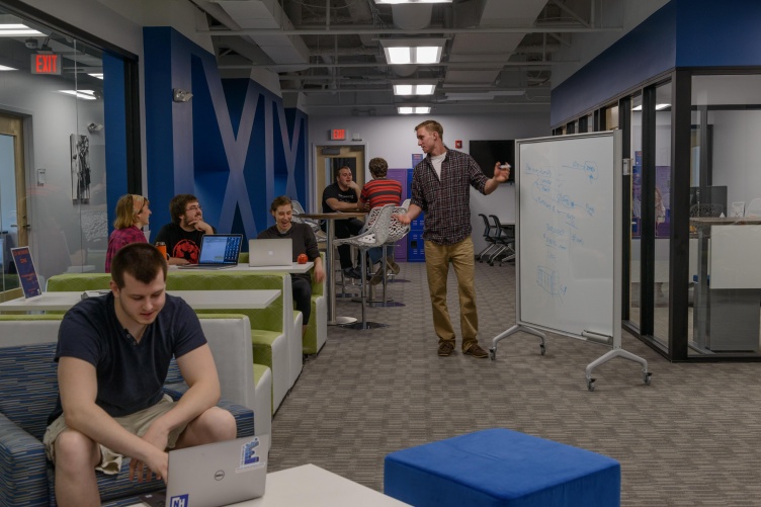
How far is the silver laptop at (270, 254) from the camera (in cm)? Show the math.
Endpoints: (248, 253), (292, 252)
Physical size ≈ 30.9 cm
Size in pixels = √((292 - 248)² + (253 - 252)²) = 44 px
Focal length ≈ 850 px
Distance from the camera = focal length · physical size / size in pixels = 850 · 30.9 / 44 = 596.9 cm
